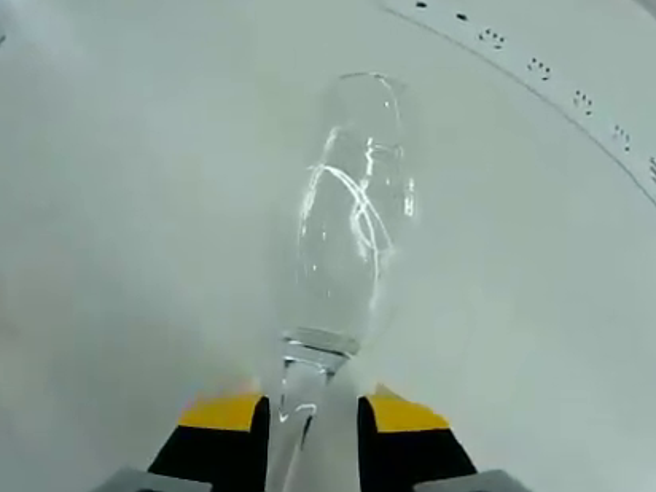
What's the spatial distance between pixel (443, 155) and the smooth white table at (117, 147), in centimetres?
I get 19.7 cm.
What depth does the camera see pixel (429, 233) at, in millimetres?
159 mm from the camera.
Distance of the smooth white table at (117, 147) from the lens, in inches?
It's 6.9 in away.
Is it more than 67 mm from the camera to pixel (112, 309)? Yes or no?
yes
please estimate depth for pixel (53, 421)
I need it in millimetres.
Roughly 125 mm.
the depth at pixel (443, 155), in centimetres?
Depth: 17.2 cm.
